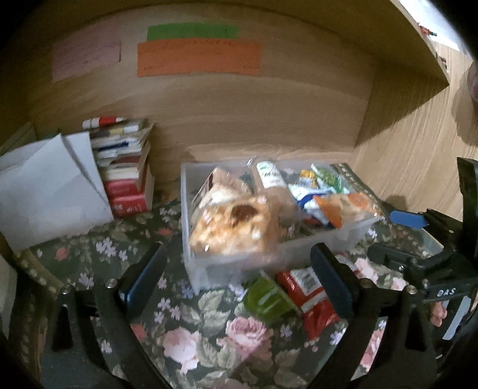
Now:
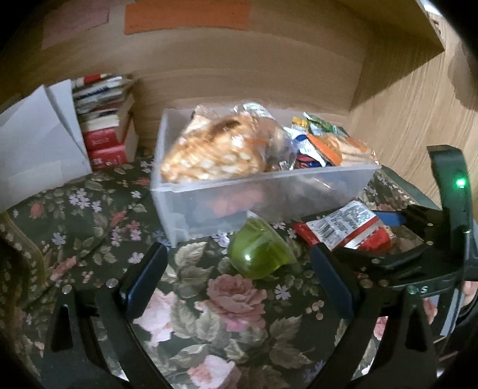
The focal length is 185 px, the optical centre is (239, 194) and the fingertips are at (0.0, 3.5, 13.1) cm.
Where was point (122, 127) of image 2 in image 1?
[141, 176]
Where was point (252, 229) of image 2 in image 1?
[264, 286]
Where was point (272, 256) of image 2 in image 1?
[278, 306]
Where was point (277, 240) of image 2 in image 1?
[283, 295]
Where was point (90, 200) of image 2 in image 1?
[117, 249]
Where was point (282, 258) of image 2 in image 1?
[286, 307]
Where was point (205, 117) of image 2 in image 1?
[223, 184]
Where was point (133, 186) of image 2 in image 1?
[155, 236]
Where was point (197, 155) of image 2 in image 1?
[222, 238]
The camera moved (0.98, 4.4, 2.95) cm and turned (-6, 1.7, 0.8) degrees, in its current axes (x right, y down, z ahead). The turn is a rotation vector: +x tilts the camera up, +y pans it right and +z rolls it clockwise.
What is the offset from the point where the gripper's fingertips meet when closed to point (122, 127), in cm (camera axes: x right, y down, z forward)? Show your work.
In image 1: (141, 176)
Lens distortion: too large to triangulate
Estimated depth ≈ 20.8 cm
Right of the camera ≈ -16.3 cm
Down from the camera ≈ -9.4 cm
From the fingertips = (right, down, depth) − fingertips = (-16.3, -9.4, 20.8) − (0.0, 3.5, 13.1) = (-16.3, -12.9, 7.7) cm
Between the fingers? no
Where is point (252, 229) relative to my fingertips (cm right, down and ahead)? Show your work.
In image 1: (264, 286)
Lens distortion: too large to triangulate
Estimated depth ≈ 13.4 cm
Right of the camera = (x − centre x) × depth / focal length = (252 − 239) × 13.4 / 185 = 0.9 cm
Down from the camera = (y − centre y) × depth / focal length = (229 − 194) × 13.4 / 185 = 2.5 cm
From the fingertips = (right, down, depth) − fingertips = (0.9, 2.5, 13.4) − (0.0, 3.5, 13.1) = (0.9, -1.0, 0.3) cm
Between the fingers? maybe
